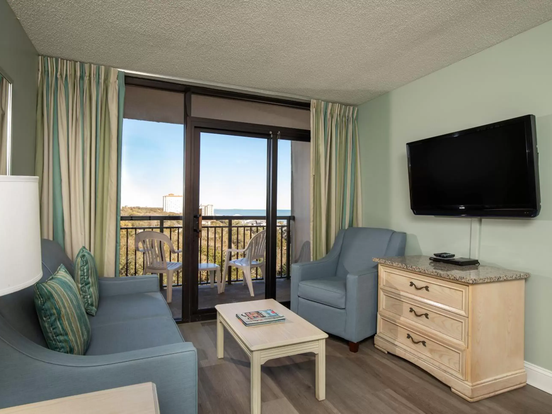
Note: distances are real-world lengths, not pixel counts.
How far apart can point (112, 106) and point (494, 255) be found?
3.38m

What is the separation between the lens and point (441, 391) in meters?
2.28

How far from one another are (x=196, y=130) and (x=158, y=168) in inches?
43.1

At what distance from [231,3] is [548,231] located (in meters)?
2.51

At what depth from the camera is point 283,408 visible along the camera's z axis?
6.67 feet

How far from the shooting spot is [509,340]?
233 centimetres

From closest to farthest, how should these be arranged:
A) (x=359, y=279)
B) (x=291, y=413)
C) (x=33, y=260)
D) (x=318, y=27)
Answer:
1. (x=33, y=260)
2. (x=291, y=413)
3. (x=318, y=27)
4. (x=359, y=279)

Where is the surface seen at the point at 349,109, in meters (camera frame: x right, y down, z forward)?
(0.87, -1.16, 4.15)

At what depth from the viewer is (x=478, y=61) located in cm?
281

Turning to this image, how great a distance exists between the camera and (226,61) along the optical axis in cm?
295

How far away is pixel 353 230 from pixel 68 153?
2.86m

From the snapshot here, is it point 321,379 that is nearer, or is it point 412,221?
point 321,379

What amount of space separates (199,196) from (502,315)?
2.71m

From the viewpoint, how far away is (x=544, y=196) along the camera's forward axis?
2.37 metres

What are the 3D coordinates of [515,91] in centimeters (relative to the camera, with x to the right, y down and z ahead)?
(172, -83, 255)

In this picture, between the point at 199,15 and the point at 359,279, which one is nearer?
the point at 199,15

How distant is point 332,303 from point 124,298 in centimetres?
171

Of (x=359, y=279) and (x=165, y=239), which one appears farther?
(x=165, y=239)

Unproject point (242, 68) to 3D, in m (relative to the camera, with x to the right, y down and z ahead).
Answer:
(-0.30, -1.25, 3.10)

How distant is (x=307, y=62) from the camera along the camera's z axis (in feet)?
9.71

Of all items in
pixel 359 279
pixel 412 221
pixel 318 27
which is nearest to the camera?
pixel 318 27

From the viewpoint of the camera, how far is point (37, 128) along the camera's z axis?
2.79m

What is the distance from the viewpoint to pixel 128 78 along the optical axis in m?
3.22
